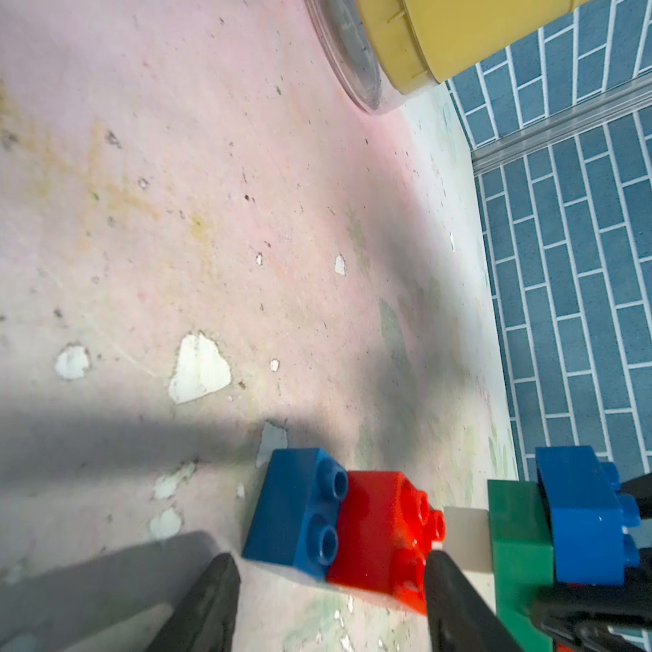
EE-frame delta to the small blue brick located at (292,537) = 1.0 cm left; 0.5 cm up; 0.1 cm forward
left or right from the fingertips to the green brick located at (520,535) = Right
fingers to the green brick located at (520,535) forward along the gripper's axis = 2.5 cm
